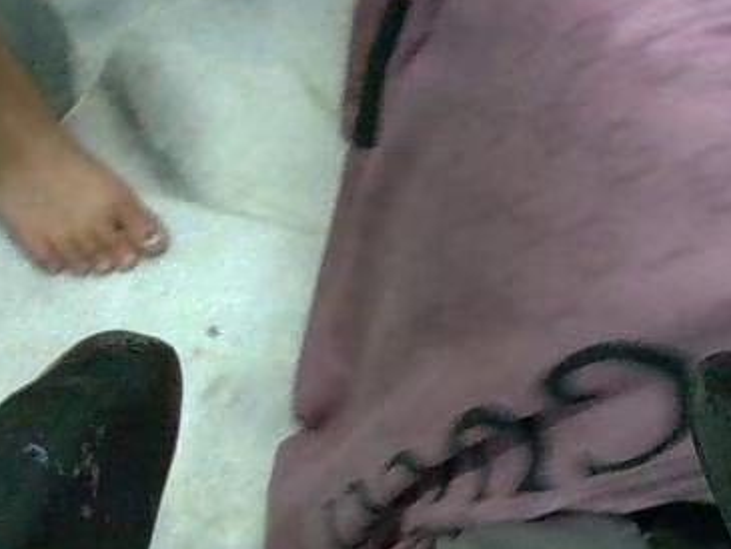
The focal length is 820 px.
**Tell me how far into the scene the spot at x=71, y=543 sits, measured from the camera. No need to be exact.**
67 mm

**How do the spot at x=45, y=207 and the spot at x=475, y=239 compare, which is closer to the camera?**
The spot at x=475, y=239

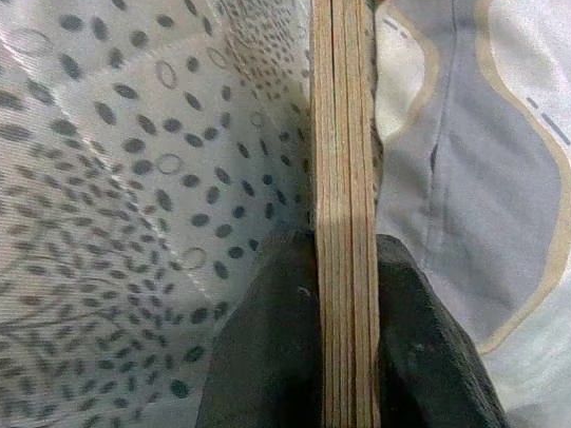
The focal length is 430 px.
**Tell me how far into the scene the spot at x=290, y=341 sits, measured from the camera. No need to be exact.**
61 mm

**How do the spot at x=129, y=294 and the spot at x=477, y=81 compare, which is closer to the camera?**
The spot at x=129, y=294

